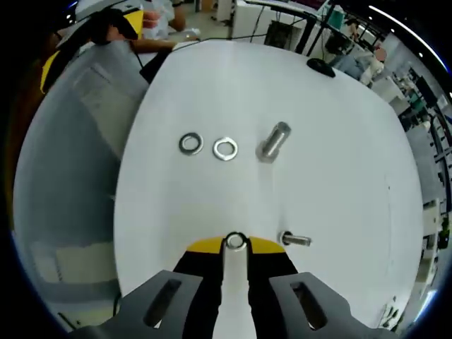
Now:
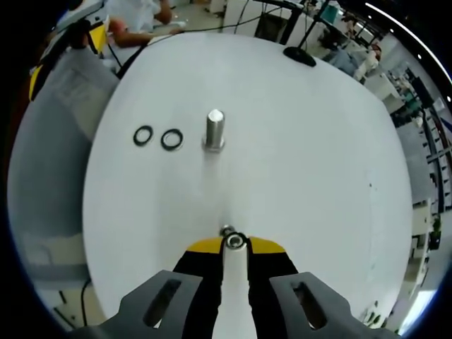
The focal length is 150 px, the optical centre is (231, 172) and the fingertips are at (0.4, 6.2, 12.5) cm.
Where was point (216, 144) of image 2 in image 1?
[267, 152]
